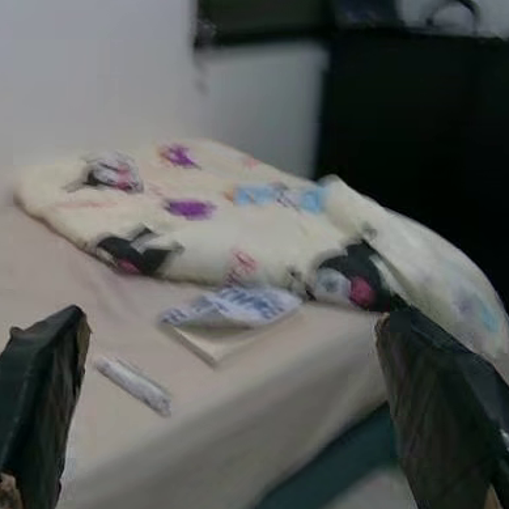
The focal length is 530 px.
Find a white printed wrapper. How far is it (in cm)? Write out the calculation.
Pixel: (230, 308)
Opposite edges: (178, 307), (297, 307)
Apparent size = 297 − 178 = 119 px
Physical size ≈ 20.0 cm
Distance = focal length × physical size / apparent size = 530 × 20.0 / 119 = 89.1 cm
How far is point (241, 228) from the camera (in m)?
0.989
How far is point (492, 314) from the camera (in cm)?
93.5
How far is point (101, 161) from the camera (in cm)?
140.0
